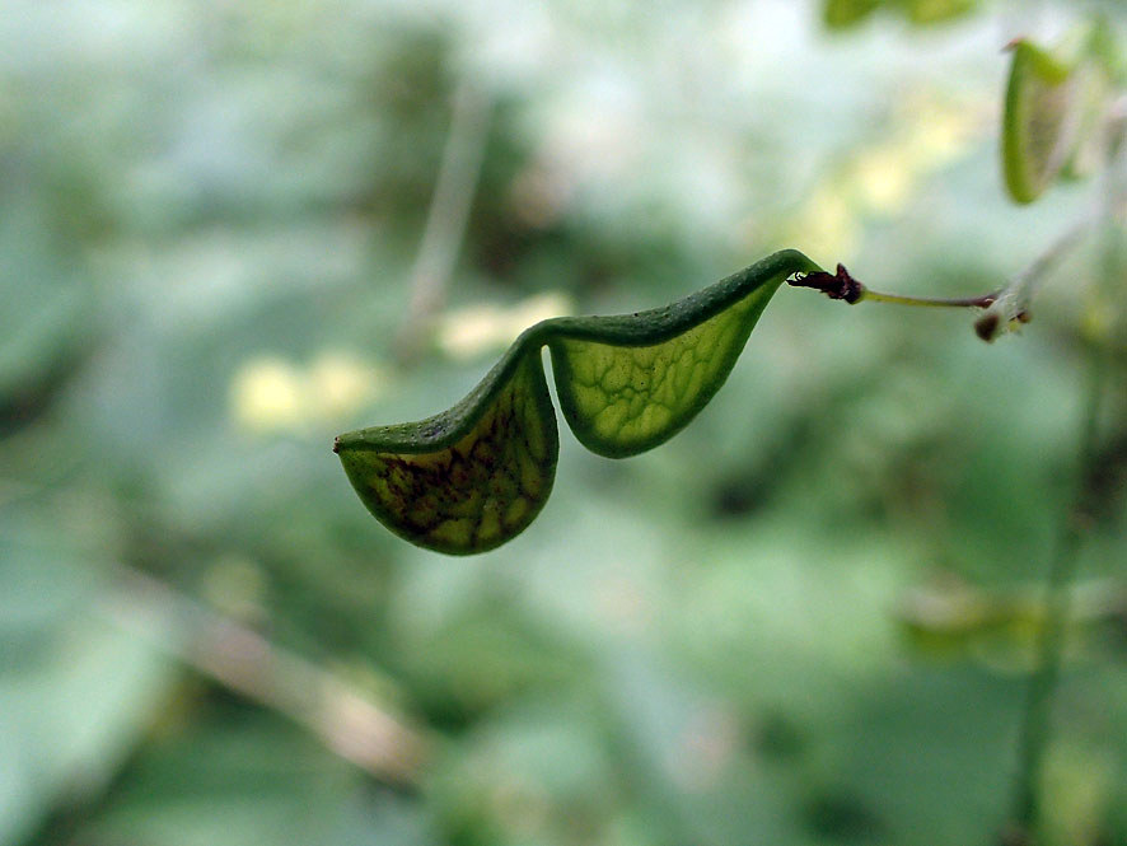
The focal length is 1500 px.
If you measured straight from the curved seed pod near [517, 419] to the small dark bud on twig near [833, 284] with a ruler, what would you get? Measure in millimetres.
about 11 millimeters
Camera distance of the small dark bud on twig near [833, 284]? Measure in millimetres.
about 49 millimeters
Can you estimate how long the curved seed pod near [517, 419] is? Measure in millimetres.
about 17 millimeters
